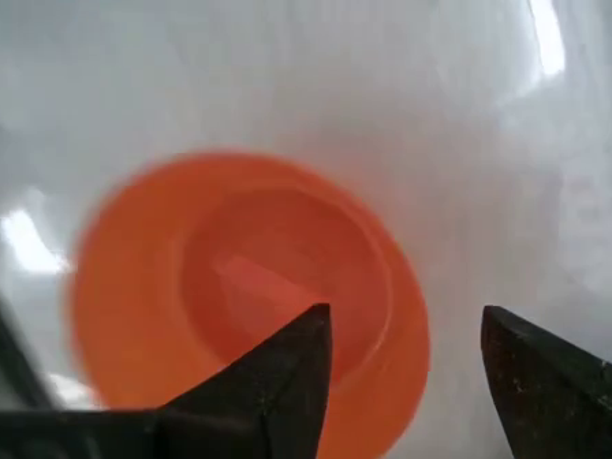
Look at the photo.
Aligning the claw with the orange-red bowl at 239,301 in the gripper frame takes 66mm left and 32mm down.
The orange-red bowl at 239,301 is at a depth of 190mm.
